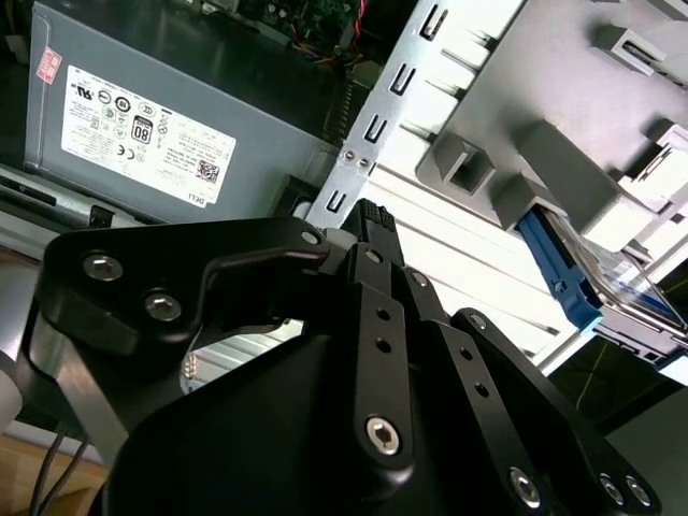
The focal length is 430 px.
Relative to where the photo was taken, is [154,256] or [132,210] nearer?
[154,256]

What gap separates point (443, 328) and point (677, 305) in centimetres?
173.7

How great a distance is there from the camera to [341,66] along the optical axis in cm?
30.3

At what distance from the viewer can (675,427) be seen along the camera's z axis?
157.8cm

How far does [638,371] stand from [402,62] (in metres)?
1.881

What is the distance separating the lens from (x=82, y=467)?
0.916 m

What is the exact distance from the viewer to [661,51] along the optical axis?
28.1 centimetres

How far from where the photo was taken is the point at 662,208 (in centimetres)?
35.5

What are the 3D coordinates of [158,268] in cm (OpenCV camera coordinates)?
(-3.5, 0.2, 8.0)

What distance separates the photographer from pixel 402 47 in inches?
6.20

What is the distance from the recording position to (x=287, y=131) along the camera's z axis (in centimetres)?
19.3

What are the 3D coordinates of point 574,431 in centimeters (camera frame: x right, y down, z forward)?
(4.8, 3.6, 8.7)

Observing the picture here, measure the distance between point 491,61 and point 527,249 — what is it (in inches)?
7.04

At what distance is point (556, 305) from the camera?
44.0 centimetres

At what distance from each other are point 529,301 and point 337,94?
0.301 meters

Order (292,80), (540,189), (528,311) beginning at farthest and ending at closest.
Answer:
1. (528,311)
2. (540,189)
3. (292,80)

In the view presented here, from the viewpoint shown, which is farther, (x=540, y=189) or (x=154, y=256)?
(x=540, y=189)

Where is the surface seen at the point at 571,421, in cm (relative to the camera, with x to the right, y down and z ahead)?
(4.9, 3.5, 9.0)

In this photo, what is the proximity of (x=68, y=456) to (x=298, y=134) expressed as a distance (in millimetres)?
1047

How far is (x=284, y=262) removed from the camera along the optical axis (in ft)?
0.354

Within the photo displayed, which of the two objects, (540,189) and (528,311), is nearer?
(540,189)

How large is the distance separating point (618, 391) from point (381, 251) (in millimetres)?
1949

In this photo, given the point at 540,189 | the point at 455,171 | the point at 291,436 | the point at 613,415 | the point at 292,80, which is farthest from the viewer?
the point at 613,415
